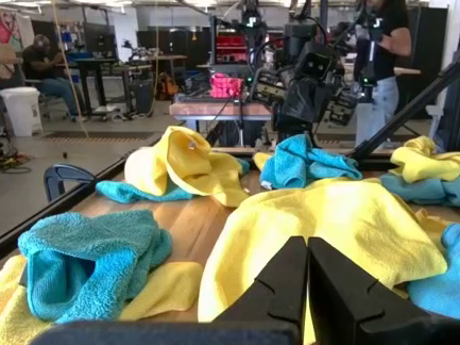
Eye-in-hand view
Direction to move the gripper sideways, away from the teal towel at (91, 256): right.
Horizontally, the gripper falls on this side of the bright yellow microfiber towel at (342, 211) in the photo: left
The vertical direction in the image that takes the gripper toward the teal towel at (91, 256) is down.
